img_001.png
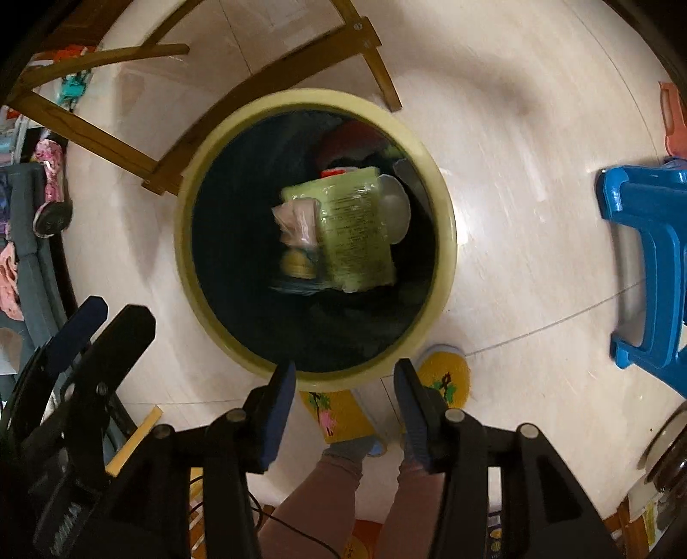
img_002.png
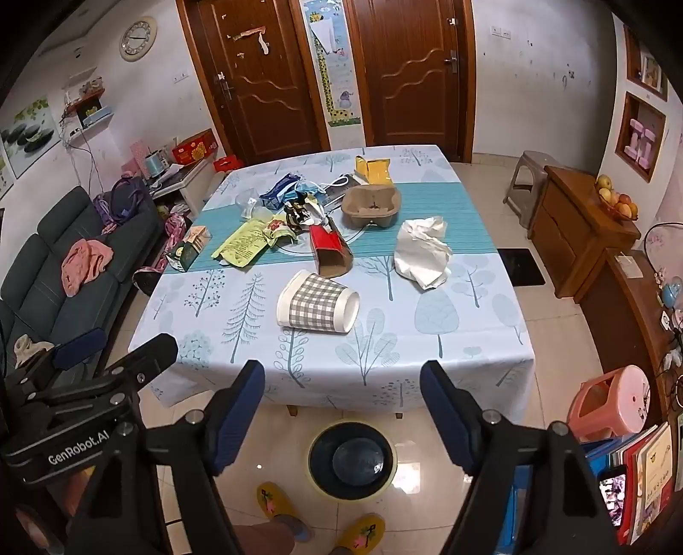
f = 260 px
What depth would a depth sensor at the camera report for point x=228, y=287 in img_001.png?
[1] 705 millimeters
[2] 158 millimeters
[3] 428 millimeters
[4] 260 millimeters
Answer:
4
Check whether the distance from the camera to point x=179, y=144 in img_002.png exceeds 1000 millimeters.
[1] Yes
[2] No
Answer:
1
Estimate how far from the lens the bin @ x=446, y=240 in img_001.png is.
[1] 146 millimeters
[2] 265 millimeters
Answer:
1
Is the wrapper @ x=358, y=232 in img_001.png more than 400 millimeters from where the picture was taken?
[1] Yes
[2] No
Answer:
2
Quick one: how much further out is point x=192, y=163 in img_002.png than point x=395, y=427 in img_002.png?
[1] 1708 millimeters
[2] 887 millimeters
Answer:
2
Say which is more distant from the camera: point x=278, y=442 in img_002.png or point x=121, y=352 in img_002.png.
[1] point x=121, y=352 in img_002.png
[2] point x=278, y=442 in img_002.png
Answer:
1
